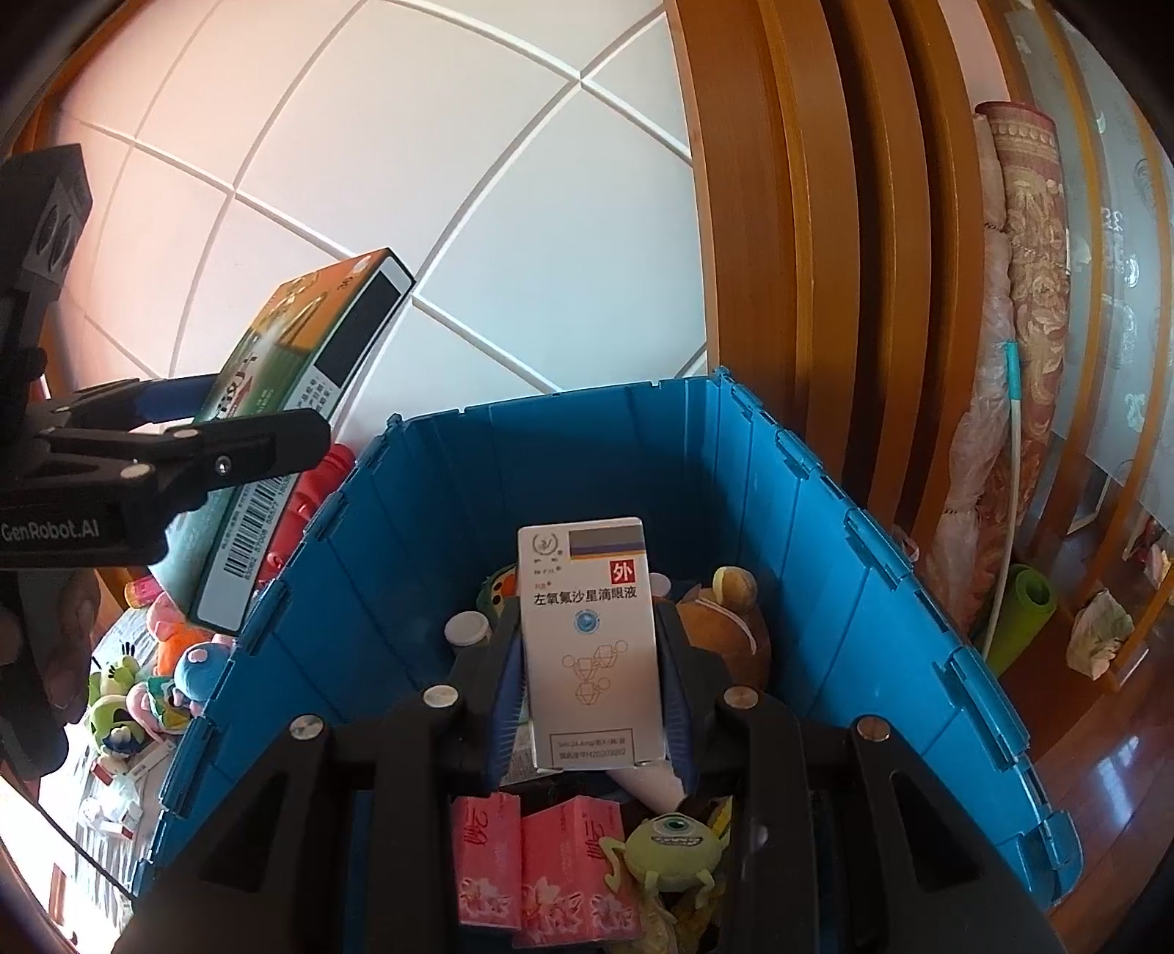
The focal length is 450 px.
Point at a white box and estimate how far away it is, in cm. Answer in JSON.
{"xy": [588, 630], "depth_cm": 10.4}
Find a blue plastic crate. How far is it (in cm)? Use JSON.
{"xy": [430, 511], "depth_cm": 53.1}
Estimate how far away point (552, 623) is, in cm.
10.5
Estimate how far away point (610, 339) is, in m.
0.672
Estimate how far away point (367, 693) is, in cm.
31.8
